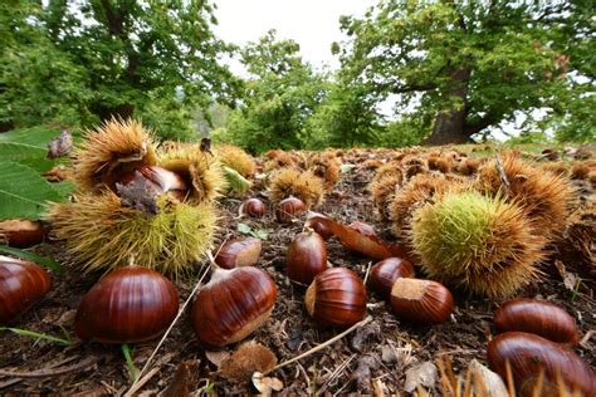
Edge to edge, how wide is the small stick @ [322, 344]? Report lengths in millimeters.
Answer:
Probably around 2 millimeters.
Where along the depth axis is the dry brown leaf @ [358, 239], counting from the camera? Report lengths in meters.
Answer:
0.192 meters, roughly.
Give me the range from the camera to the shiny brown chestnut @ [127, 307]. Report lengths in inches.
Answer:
Its depth is about 4.8 inches.
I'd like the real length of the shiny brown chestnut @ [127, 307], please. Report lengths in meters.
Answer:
About 0.035 meters, I think.
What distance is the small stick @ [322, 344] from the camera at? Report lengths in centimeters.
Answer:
It's about 13.8 centimeters away.
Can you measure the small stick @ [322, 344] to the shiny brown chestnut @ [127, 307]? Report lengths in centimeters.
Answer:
About 7.0 centimeters, straight-line.
